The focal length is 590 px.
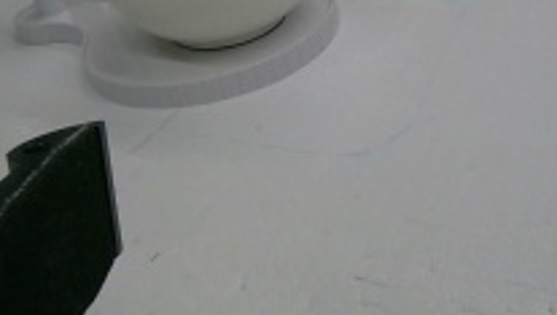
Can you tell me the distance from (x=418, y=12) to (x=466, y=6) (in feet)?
0.101

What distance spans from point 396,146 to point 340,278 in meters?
0.078

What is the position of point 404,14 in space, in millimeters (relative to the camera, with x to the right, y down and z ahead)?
(82, -92, 366)

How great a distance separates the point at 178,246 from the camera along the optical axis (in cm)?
24.5

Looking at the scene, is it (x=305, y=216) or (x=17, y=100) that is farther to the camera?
(x=17, y=100)

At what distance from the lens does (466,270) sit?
8.09 inches

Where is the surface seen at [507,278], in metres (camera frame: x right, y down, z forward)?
(0.080, 0.042, 0.199)

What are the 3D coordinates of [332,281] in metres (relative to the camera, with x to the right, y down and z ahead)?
(0.020, 0.045, 0.215)

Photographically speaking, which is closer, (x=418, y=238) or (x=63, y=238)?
(x=63, y=238)

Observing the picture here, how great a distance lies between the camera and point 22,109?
1.201ft

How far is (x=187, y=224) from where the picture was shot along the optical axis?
253 mm

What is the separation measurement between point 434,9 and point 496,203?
0.177m

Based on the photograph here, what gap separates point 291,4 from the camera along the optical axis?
336 millimetres

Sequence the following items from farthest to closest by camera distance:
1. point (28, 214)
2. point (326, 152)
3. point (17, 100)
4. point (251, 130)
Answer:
point (17, 100), point (251, 130), point (326, 152), point (28, 214)

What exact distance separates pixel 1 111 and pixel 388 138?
0.243m

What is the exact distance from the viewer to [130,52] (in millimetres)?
365

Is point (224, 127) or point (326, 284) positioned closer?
point (326, 284)

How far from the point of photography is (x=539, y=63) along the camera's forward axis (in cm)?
29.4

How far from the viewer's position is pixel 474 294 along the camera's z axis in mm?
197

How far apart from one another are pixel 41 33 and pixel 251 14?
0.644 feet

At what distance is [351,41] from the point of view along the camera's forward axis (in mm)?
353

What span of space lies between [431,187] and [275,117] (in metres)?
0.097

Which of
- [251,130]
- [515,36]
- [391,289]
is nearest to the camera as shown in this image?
[391,289]
